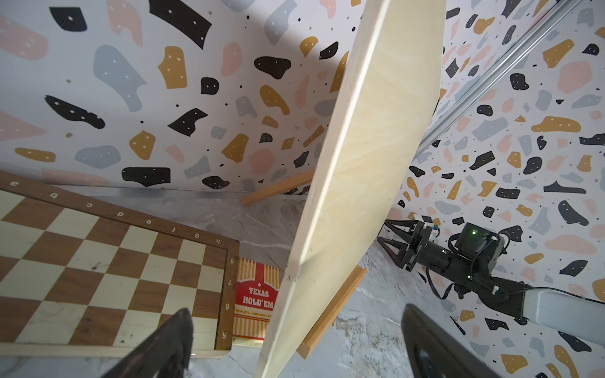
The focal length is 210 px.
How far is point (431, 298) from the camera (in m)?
0.569
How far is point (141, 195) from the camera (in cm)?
28.5
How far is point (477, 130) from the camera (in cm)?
58.6
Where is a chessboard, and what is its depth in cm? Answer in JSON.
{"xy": [101, 266], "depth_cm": 18.4}
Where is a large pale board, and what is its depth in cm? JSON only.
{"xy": [389, 89], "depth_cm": 9.8}
